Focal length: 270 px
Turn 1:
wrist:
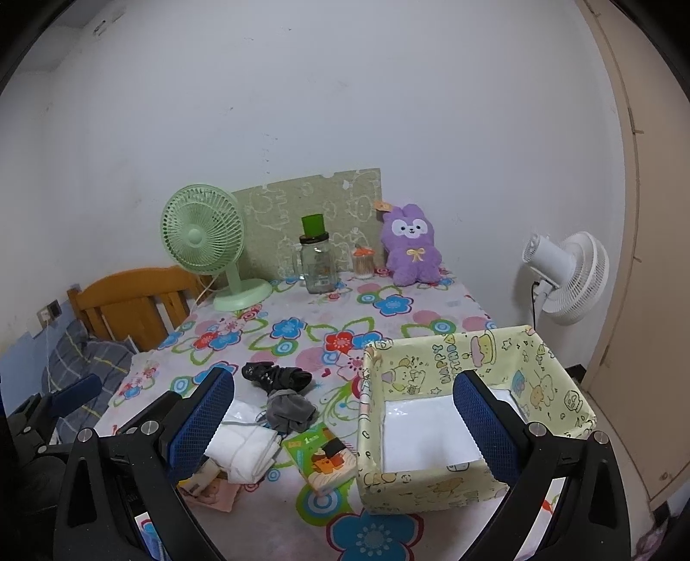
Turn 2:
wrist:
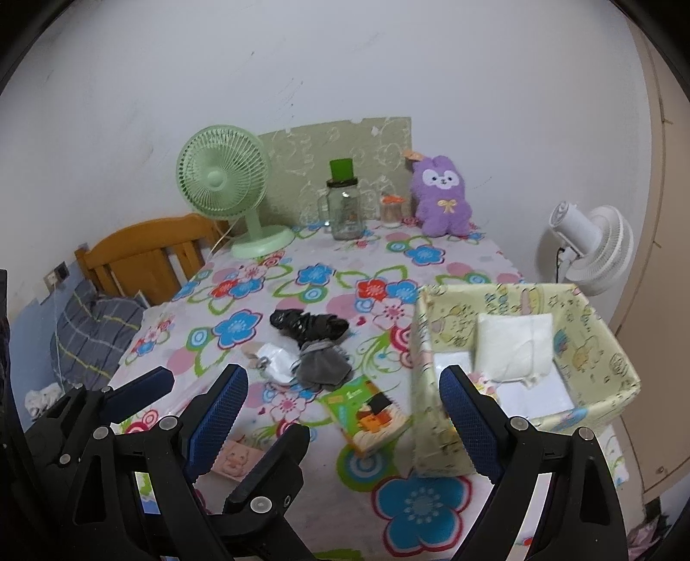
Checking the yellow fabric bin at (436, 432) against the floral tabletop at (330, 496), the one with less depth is the yellow fabric bin.
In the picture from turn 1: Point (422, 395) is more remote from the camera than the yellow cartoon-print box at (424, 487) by 155 mm.
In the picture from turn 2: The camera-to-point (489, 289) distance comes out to 234 mm.
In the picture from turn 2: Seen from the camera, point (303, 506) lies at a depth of 174 mm.
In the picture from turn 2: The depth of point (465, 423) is 83 mm.
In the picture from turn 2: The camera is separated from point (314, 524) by 159 mm.
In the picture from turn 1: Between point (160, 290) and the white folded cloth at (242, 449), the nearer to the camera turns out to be the white folded cloth at (242, 449).
